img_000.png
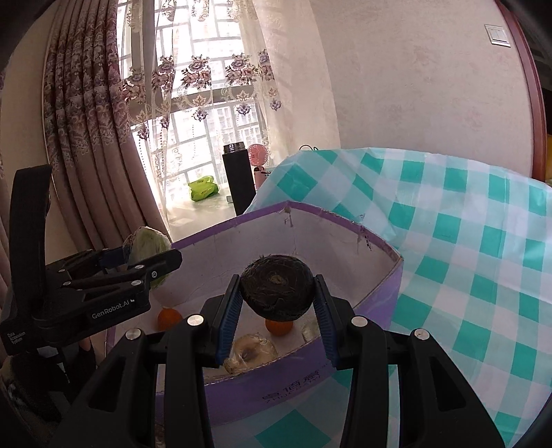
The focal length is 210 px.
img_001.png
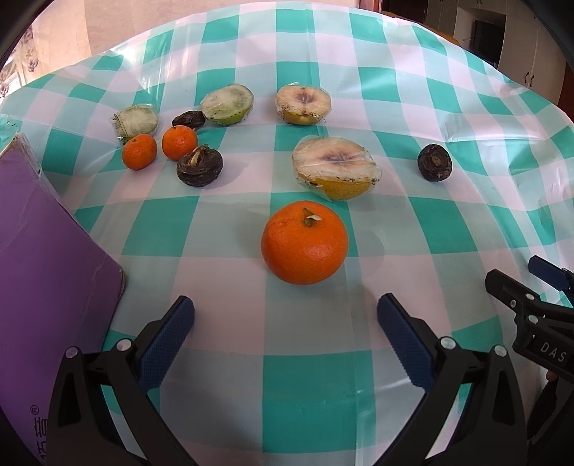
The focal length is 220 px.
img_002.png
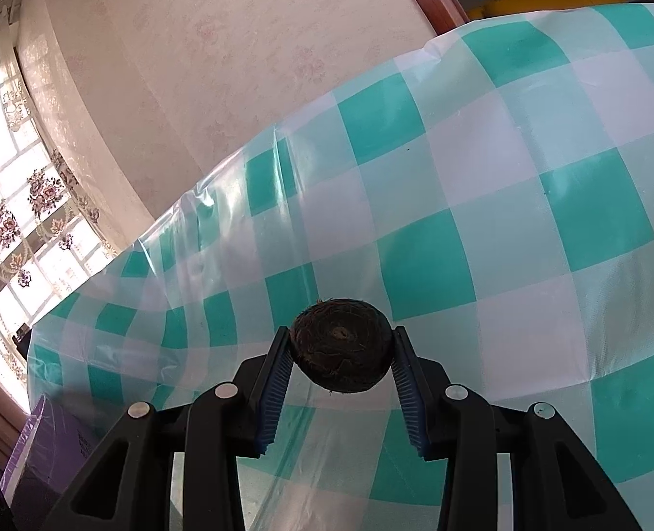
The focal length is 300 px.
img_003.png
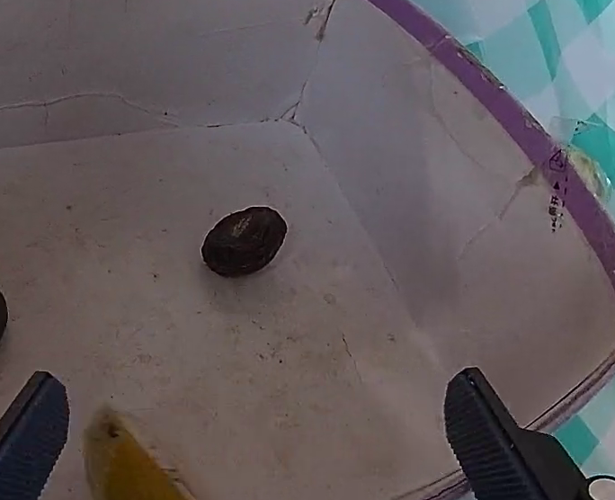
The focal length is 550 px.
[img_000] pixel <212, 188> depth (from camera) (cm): 90
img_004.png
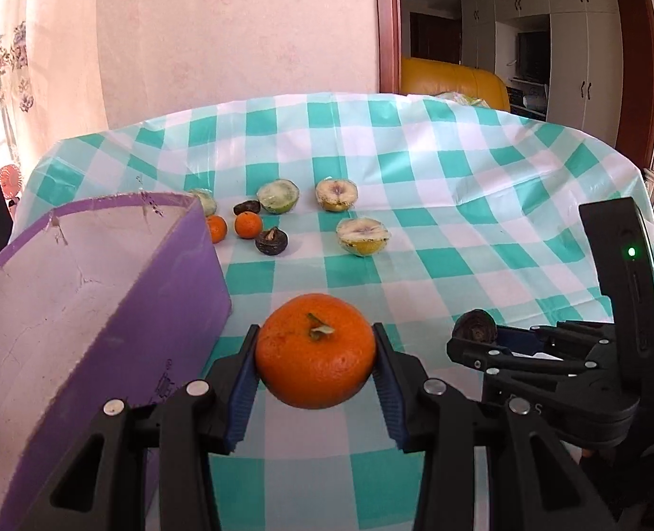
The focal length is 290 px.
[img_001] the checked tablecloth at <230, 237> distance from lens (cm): 14
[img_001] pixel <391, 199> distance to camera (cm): 16
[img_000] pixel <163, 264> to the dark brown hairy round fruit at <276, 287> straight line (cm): 10
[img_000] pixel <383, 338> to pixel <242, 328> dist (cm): 26
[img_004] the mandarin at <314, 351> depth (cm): 9
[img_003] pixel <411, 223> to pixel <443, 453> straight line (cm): 12
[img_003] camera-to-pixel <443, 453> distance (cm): 24
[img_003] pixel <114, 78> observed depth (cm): 28
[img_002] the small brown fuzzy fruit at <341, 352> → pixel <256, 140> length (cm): 23
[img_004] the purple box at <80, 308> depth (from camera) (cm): 27
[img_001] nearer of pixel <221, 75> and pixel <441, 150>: pixel <441, 150>
